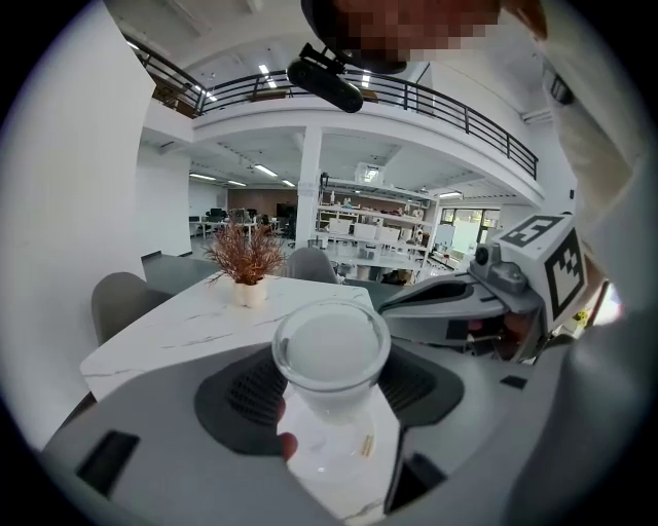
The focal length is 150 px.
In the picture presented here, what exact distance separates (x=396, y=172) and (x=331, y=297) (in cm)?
447.5

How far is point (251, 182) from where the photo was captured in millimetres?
4826

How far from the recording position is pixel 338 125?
5.881ft

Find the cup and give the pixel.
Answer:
(330, 353)

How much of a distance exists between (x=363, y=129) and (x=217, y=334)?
266.7cm

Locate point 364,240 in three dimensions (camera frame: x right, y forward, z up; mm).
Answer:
(540, 2355, 353)

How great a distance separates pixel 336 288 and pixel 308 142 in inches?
89.49

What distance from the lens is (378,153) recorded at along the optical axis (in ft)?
9.478

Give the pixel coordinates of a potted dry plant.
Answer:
[244, 270]

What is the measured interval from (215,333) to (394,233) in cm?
254.0

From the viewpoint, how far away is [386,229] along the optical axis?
92.79 inches

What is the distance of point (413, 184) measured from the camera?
14.396 feet

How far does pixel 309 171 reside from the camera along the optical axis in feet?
6.680

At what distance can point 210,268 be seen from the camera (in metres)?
2.512

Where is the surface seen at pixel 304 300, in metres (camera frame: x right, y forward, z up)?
(-0.084, 0.516, -0.126)

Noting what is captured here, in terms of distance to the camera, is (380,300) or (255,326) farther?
(380,300)

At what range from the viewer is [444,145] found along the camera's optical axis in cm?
173.9

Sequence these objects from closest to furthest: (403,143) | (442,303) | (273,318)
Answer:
(442,303) < (273,318) < (403,143)
